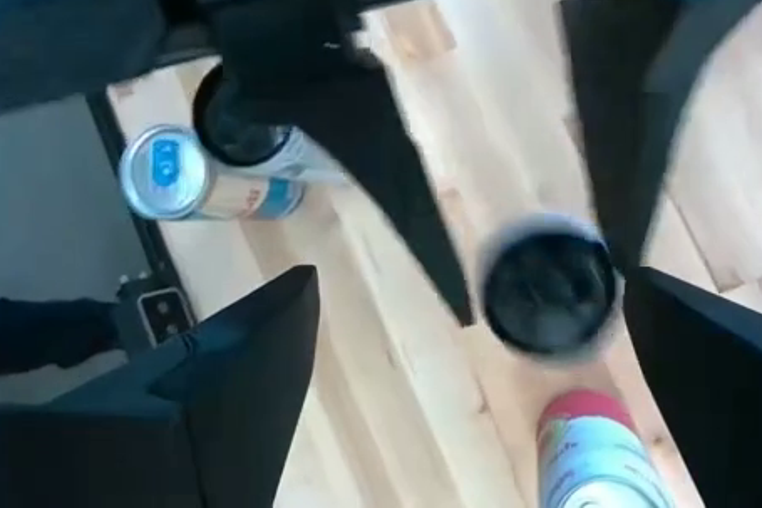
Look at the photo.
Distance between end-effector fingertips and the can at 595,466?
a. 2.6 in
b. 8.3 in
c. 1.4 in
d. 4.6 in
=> b
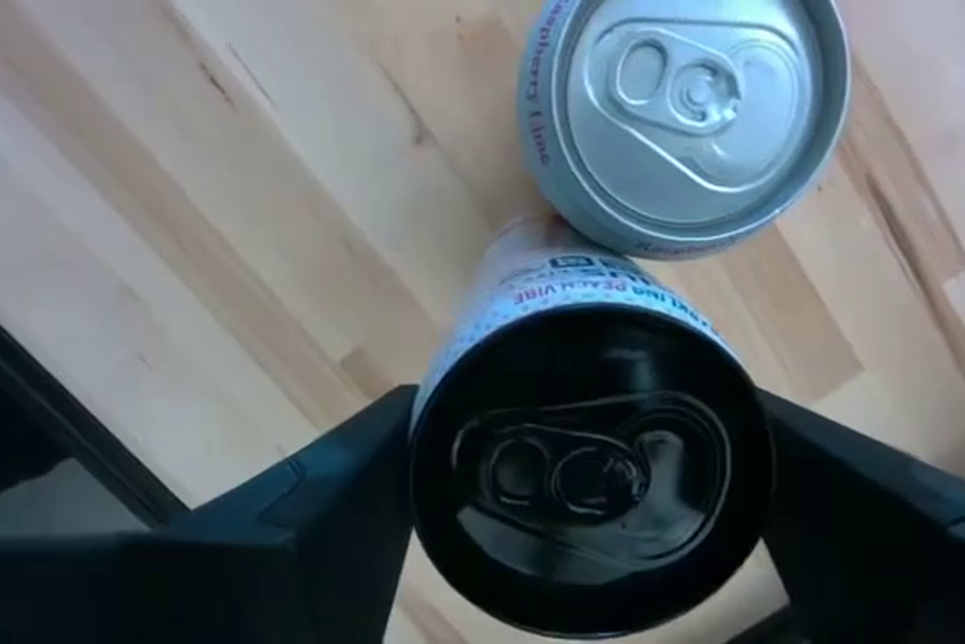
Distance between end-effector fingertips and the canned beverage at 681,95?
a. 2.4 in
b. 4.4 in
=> a
